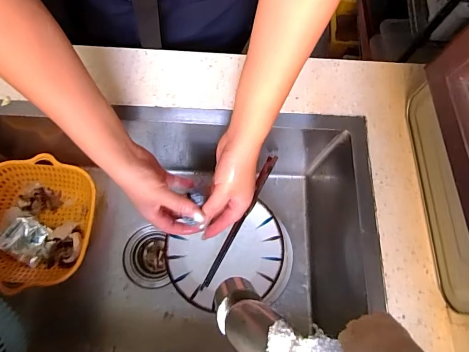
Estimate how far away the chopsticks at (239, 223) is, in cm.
58.9
